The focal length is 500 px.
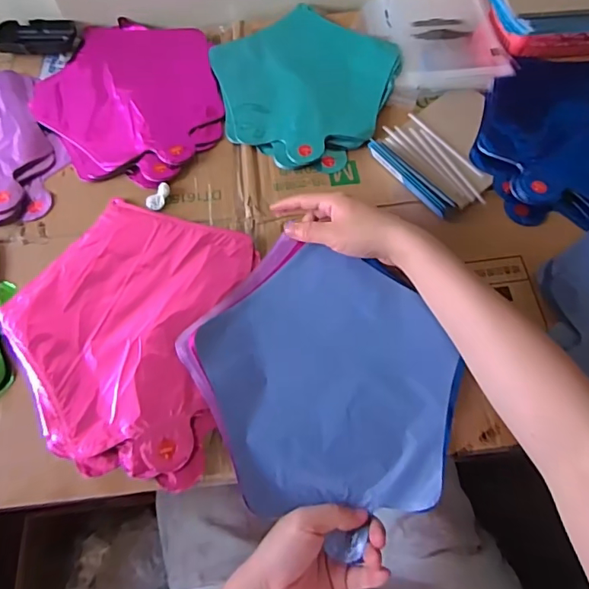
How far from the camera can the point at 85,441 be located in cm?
45.1

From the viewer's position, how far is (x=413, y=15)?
0.65 m

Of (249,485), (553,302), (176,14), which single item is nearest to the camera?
(249,485)

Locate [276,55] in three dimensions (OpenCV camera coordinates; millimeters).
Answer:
(-23, -311, 607)

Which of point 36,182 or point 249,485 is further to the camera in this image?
point 36,182

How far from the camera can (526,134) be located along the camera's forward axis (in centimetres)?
55.7

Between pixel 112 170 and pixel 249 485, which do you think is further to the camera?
pixel 112 170

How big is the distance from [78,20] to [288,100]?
1.100 feet

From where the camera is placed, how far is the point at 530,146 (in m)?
0.55

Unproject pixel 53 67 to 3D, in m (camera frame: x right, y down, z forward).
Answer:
(-0.329, -0.310, 0.633)

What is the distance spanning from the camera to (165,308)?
49.6 centimetres

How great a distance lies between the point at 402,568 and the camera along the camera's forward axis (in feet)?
1.79

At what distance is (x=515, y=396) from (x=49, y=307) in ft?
1.40

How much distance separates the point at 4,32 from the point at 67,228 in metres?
0.35

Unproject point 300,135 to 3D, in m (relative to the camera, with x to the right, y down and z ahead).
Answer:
(0.007, -0.189, 0.562)

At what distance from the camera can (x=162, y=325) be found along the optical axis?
0.49 metres

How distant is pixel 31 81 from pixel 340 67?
41.1 centimetres

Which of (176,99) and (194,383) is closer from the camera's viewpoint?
(194,383)

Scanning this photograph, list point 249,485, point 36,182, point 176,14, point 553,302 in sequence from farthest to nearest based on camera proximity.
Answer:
point 176,14 → point 36,182 → point 553,302 → point 249,485

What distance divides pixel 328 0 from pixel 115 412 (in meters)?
0.59

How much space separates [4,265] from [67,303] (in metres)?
0.09

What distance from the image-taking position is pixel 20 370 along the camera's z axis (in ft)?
1.58

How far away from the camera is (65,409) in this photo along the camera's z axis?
46.5cm
